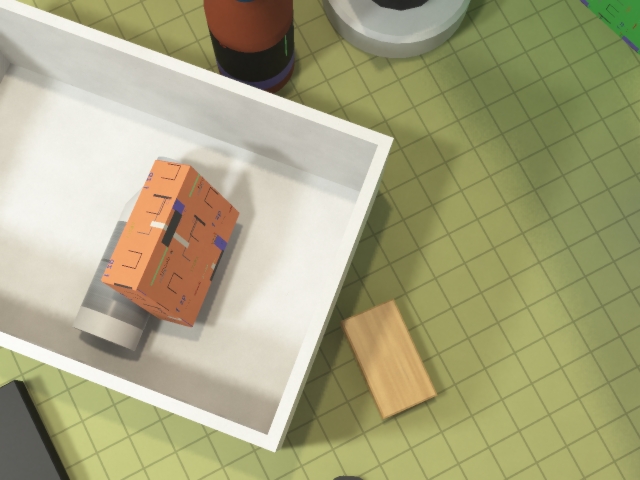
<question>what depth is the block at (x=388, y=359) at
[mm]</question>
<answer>635 millimeters</answer>
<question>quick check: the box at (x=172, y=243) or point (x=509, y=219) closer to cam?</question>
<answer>The box at (x=172, y=243)</answer>
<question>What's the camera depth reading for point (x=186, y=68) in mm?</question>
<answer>571 millimeters</answer>
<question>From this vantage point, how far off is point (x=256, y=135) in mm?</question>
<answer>638 millimeters</answer>
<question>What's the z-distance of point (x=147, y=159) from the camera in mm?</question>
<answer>680 millimeters</answer>
